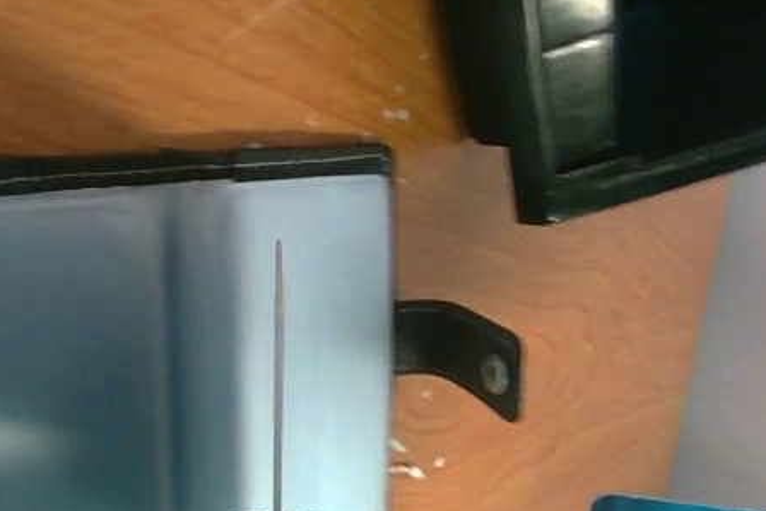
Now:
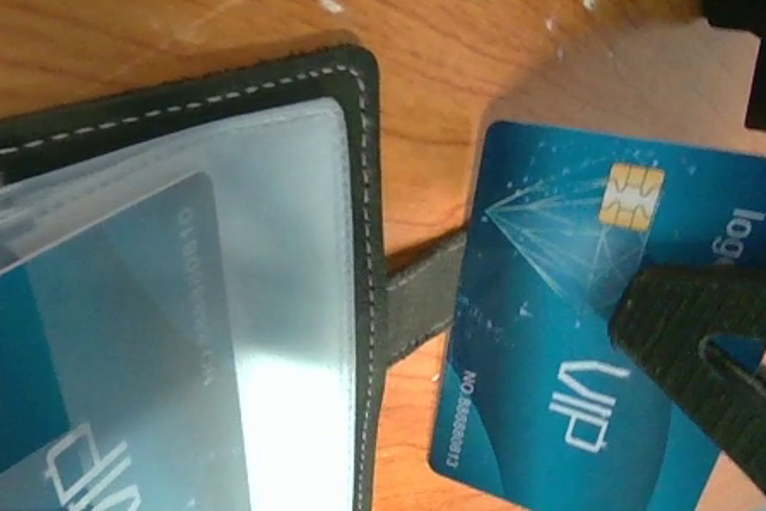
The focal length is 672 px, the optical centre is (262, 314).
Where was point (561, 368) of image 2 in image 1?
moved
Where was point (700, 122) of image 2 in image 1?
[494, 214]
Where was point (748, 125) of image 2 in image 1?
[518, 221]
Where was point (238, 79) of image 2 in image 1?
moved
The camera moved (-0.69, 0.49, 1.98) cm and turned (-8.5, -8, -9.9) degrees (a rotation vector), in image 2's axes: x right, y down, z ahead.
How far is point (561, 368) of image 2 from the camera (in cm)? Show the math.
In image 1: it moved, so can't triangulate
Estimated depth ≈ 13.5 cm
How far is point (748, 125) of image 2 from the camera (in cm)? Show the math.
In image 1: (518, 221)
Lens distortion: small
Without the rotation = (518, 221) rotated by (8.5, 8, 9.9) degrees = (664, 166)
Disparity in x = 664 - 748 = -84 px
Pixels from centre = 664 - 262 = 402 px
Depth = (focal length · move right - pixels from centre · move ahead) / disparity = (672 · (-0.69) - 402 · 1.98) / (-84) = (-463.68 - 795.96) / (-84) = -1259.64 / (-84) = 15.0 cm
